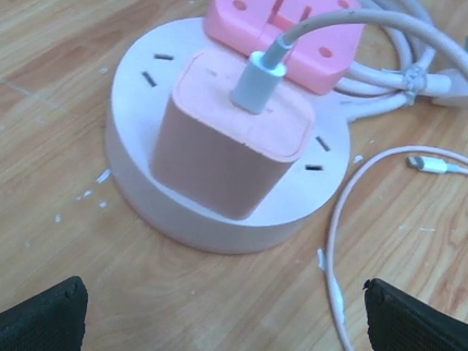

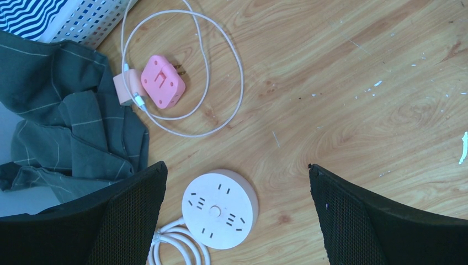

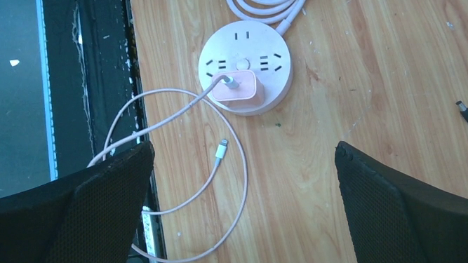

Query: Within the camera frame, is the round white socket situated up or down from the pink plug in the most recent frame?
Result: Up.
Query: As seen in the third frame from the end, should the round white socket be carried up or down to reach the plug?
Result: Down.
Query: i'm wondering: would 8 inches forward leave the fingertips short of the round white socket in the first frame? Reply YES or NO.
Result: NO.
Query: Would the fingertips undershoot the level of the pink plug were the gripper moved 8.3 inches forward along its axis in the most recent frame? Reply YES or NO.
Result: NO.
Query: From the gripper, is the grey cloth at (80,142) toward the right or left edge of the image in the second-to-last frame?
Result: Left.
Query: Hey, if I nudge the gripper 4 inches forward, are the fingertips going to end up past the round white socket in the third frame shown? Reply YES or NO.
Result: NO.
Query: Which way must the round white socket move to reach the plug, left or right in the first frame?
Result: Right.
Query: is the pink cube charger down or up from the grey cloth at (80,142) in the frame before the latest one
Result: Up.
